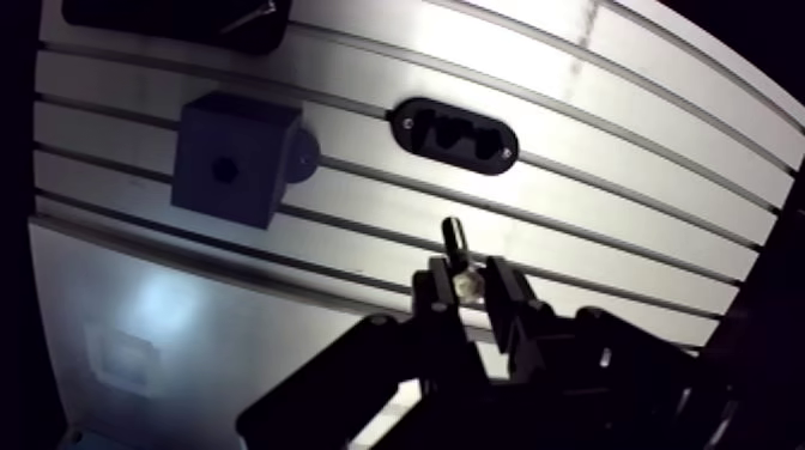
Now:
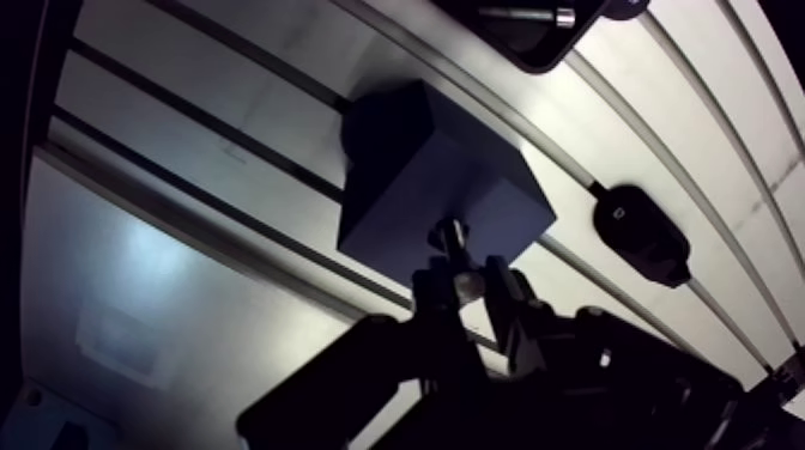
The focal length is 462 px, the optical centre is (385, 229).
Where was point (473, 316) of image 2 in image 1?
[350, 260]
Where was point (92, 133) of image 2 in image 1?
[61, 199]
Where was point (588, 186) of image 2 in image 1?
[382, 115]
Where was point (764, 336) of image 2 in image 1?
[712, 208]
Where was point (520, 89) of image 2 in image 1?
[279, 69]
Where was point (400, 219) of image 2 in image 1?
[192, 170]
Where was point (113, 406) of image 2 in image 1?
[136, 430]
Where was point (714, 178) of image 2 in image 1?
[500, 62]
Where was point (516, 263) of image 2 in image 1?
[355, 200]
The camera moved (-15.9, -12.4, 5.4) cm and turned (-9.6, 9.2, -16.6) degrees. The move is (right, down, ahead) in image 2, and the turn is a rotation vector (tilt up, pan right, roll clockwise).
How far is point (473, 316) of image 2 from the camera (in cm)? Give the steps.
Match in image 1: (350, 260)
Lens distortion: small
With the camera's turn undone = (350, 260) rotated by (9.6, -9.2, 16.6) degrees = (278, 160)
Parallax in x = 278 − 473 = -195 px
Pixels from centre = 278 − 385 = -107 px
Depth = (focal length × move right − pixels from centre × move ahead) ÷ parallax = (462 × (-15.9) − (-107) × 5.4) ÷ (-195) = (-7345.8 − (-577.8)) ÷ (-195) = -6768 ÷ (-195) = 34.7 cm
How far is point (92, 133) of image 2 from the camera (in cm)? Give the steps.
Match in image 1: (61, 199)
Lens distortion: too large to triangulate
Depth ≈ 25.2 cm
